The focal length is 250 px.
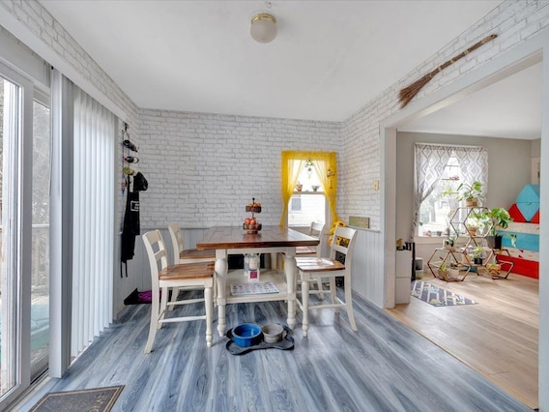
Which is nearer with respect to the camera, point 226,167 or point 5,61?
point 5,61

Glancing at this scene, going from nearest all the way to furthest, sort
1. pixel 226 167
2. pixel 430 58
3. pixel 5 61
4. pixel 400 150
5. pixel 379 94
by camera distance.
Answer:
1. pixel 5 61
2. pixel 430 58
3. pixel 379 94
4. pixel 226 167
5. pixel 400 150

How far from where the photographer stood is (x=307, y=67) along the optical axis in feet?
8.28

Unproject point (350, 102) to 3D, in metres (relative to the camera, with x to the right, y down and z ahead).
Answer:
(1.00, -1.38, 3.39)

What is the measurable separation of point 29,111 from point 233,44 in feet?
5.06

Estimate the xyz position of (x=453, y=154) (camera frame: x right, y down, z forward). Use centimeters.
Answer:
(342, -99, 491)

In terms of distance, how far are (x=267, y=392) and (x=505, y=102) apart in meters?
4.29

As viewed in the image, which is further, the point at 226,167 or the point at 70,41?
the point at 226,167

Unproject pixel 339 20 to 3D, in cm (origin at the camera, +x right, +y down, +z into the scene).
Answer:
(48, -136, 187)

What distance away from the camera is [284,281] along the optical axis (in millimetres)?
2626

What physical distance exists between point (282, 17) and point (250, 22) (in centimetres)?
24

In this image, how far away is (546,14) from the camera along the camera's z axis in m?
1.51

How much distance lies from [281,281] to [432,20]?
2510mm

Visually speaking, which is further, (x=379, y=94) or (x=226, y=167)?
(x=226, y=167)

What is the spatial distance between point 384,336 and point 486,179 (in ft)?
14.3

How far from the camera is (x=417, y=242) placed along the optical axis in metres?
4.79

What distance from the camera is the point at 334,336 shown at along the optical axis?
2370mm

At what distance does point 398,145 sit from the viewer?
4684 millimetres

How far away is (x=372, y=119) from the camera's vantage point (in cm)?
333

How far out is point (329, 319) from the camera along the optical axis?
8.87ft

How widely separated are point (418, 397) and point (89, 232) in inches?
111

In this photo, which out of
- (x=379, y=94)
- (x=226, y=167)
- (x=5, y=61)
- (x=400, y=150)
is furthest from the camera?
(x=400, y=150)

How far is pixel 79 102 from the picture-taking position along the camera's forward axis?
2104 mm
